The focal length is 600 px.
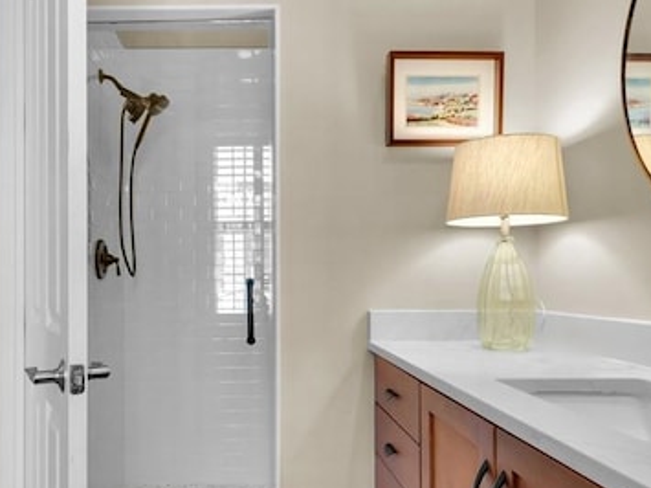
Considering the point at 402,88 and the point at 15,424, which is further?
the point at 402,88

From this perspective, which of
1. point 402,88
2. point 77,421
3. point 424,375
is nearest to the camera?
point 77,421

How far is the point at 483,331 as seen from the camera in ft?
6.59

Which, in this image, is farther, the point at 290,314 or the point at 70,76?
the point at 290,314

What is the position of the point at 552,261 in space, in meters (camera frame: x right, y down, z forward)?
(0.76, 0.07, 2.16)

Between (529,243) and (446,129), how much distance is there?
0.50m

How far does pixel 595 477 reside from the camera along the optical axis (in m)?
0.75

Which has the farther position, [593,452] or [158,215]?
[158,215]

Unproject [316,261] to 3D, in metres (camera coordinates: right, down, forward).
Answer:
(-0.04, 0.06, 2.14)

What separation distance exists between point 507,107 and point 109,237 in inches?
74.5

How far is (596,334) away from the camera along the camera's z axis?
73.1 inches

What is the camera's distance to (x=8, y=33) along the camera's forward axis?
191 cm

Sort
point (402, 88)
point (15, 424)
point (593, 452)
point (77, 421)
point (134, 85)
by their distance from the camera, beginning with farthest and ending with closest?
point (134, 85) → point (402, 88) → point (15, 424) → point (77, 421) → point (593, 452)

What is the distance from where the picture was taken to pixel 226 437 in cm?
306

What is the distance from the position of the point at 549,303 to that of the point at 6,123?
192cm

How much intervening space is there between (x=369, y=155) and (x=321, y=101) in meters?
0.25

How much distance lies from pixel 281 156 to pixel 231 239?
1040 millimetres

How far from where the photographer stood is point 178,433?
302cm

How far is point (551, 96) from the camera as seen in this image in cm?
219

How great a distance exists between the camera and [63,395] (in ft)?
4.00

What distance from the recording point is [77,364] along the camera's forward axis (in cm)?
119

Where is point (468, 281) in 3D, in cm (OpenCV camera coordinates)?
(50, 14, 221)

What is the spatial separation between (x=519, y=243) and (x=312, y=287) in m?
0.76
